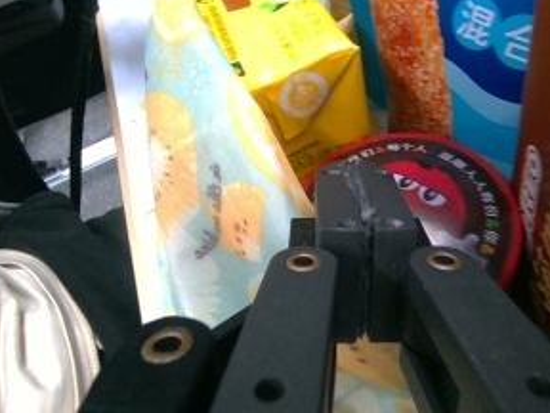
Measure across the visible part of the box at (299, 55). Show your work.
Actual size: about 3.1 cm
Edges: (247, 87), (341, 31)
Apparent size = sqrt((341 - 247)^2 + (87 - 31)^2) = 109 px
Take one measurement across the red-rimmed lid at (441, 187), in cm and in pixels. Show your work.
Actual size: about 5.6 cm
Edges: (373, 135), (520, 248)
Apparent size = sqrt((520 - 373)^2 + (248 - 135)^2) = 185 px
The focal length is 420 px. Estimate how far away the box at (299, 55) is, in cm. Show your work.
Depth = focal length * actual size / apparent size = 420 * 3.1 / 109 = 11.9 cm
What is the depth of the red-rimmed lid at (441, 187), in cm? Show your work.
Depth = focal length * actual size / apparent size = 420 * 5.6 / 185 = 12.7 cm
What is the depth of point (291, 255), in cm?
7.2
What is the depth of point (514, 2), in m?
0.105
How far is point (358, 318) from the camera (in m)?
0.080
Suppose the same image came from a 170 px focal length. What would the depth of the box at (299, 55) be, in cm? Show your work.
Depth = focal length * actual size / apparent size = 170 * 3.1 / 109 = 4.8 cm
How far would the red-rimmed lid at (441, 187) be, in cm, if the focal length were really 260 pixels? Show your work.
Depth = focal length * actual size / apparent size = 260 * 5.6 / 185 = 7.9 cm
